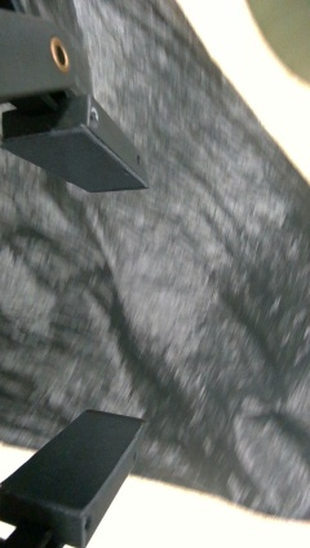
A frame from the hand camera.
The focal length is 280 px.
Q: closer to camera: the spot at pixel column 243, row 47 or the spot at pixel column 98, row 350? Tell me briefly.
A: Pretty sure it's the spot at pixel column 98, row 350.
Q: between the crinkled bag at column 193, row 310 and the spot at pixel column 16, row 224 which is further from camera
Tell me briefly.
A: The crinkled bag at column 193, row 310 is more distant.
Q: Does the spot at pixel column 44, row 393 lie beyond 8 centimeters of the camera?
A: yes
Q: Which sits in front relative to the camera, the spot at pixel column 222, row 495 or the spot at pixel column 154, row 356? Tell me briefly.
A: Looks like the spot at pixel column 154, row 356.
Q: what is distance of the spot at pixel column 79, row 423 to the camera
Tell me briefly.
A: 8.5 centimeters from the camera.
